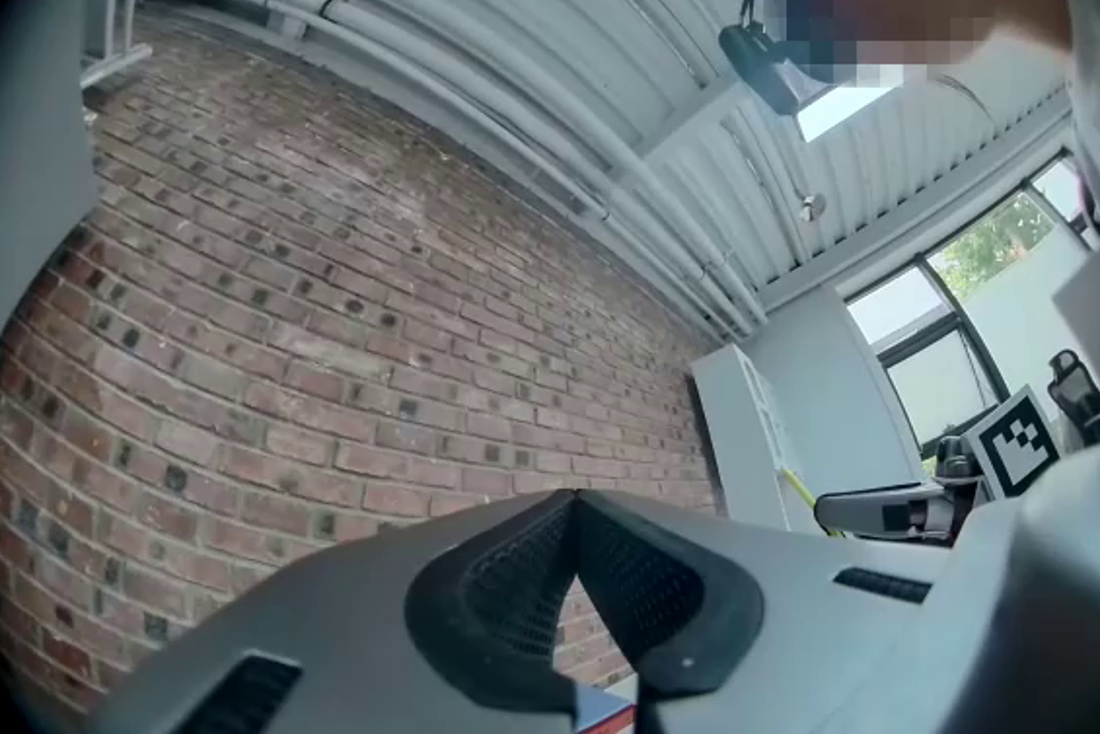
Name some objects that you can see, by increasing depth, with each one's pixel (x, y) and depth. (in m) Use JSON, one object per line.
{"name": "white cabinet", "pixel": [752, 448], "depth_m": 1.186}
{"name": "ceiling light", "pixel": [814, 205], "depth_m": 1.413}

